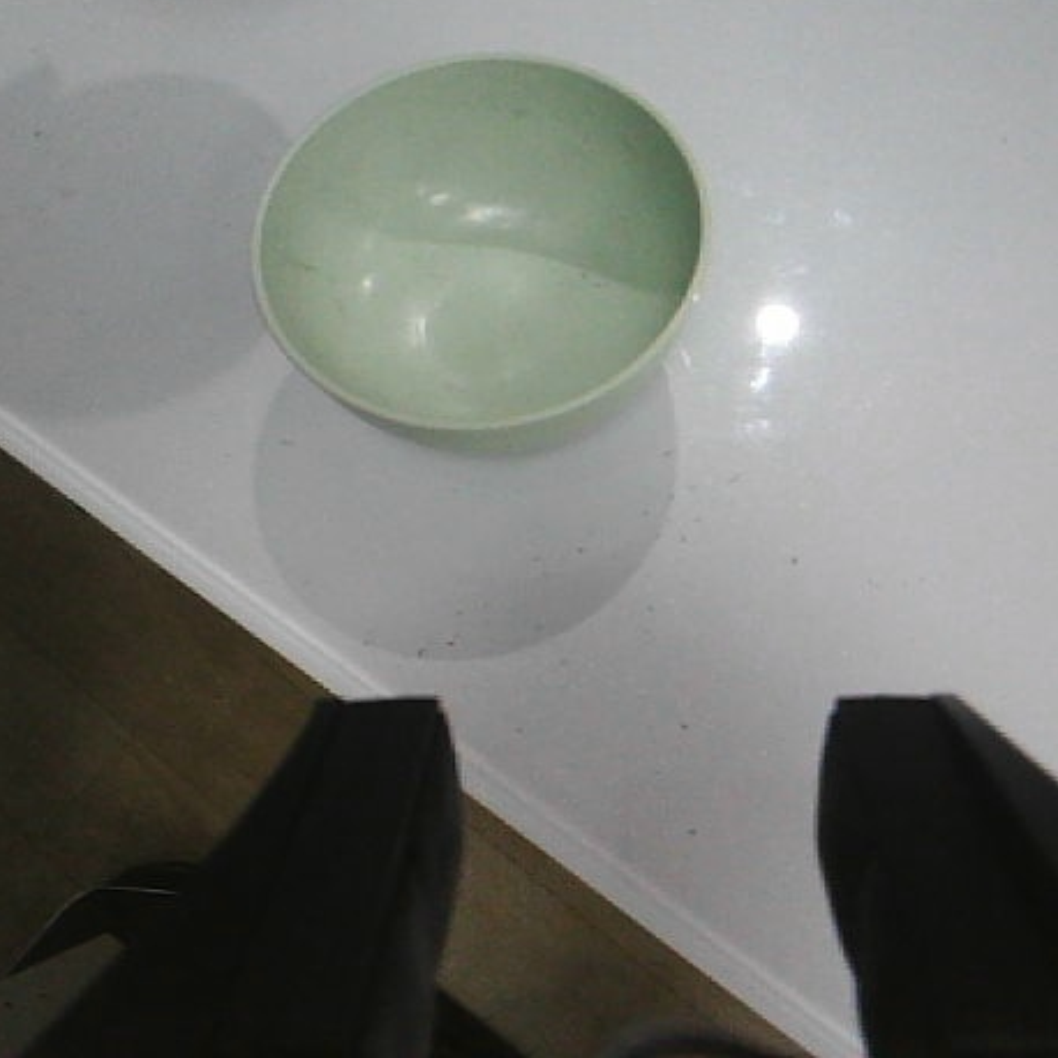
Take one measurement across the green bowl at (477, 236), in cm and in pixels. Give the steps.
Real size ~ 12.7 cm
Edge pixels: (255, 244), (698, 244)
Size in the image = 698 - 255 = 443 px
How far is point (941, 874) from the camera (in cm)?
8.6
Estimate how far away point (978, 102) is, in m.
0.426
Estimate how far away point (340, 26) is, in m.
0.449
